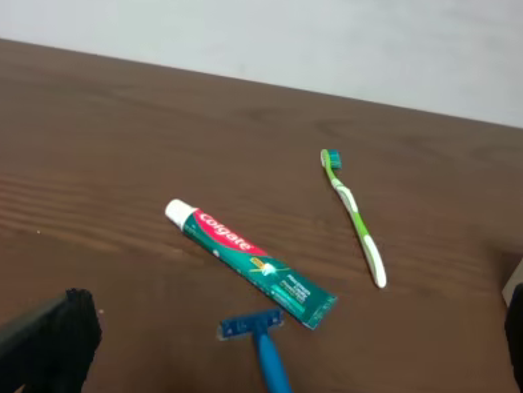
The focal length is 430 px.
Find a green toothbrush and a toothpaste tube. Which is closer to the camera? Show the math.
Green toothbrush: pixel (332, 163), depth ≈ 44.8 cm
Toothpaste tube: pixel (305, 300), depth ≈ 29.2 cm
Comparison: 29.2 < 44.8
Answer: toothpaste tube
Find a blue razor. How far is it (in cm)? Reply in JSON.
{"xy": [252, 325], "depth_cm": 27.9}
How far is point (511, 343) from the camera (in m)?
0.094
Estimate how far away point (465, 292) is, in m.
0.339
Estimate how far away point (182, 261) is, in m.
0.318
